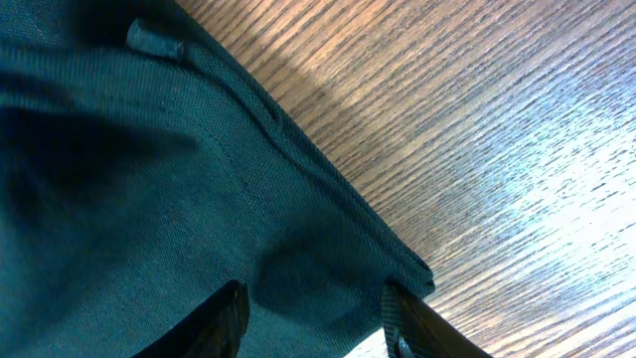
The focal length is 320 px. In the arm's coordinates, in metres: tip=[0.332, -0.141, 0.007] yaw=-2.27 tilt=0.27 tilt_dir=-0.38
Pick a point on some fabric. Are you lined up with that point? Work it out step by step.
Fabric: at (173, 193)
Going straight down, the gripper lands at: (318, 271)
Offset right in the image: about -0.051 m
Offset up in the image: about 0.025 m
Image right, in the arm's axes = (cos(yaw), sin(yaw)) = (cos(-2.27), sin(-2.27)) = (-0.644, -0.765)
Image up, in the arm's axes = (-sin(yaw), cos(yaw)) = (0.765, -0.644)
Move = offset right * image right + offset up * image up = -0.051 * (-0.644, -0.765) + 0.025 * (0.765, -0.644) = (0.052, 0.023) m
Goal = tip + move = (0.332, -0.141) + (0.052, 0.023) = (0.384, -0.118) m
Distance to move = sqrt(0.052^2 + 0.023^2) = 0.057 m
Lined up (within 0.02 m)? 0.057 >= 0.02, so no
